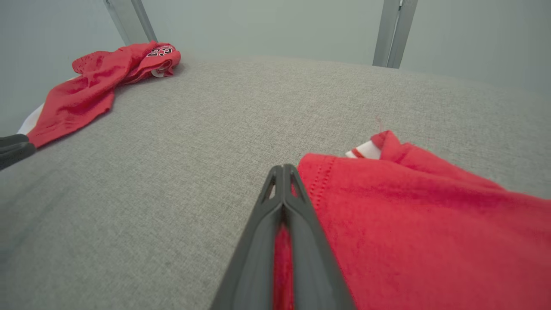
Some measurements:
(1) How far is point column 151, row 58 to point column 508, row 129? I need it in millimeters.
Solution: Approximately 442 mm.
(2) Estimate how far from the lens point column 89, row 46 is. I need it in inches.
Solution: Approximately 31.6 in.
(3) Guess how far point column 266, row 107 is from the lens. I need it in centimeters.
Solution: Approximately 22.7 cm.
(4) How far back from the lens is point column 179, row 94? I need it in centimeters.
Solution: Approximately 27.7 cm.
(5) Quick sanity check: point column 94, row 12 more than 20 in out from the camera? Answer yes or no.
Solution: Yes.
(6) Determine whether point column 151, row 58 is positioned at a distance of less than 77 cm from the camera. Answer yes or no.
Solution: Yes.
